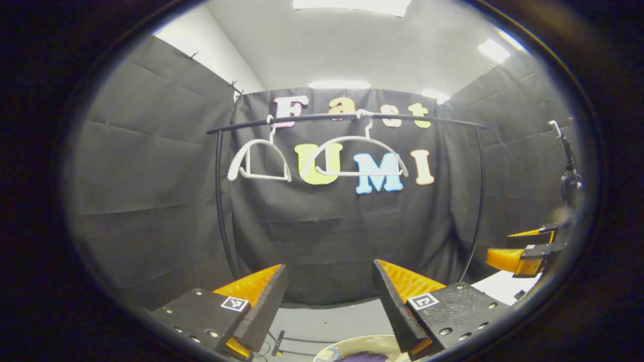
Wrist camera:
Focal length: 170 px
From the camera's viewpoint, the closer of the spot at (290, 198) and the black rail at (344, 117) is the black rail at (344, 117).
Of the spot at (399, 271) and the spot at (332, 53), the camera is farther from the spot at (332, 53).
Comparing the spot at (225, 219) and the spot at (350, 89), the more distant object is the spot at (350, 89).
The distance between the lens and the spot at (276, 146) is 116.8 centimetres.
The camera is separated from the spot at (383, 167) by 110.5 centimetres.
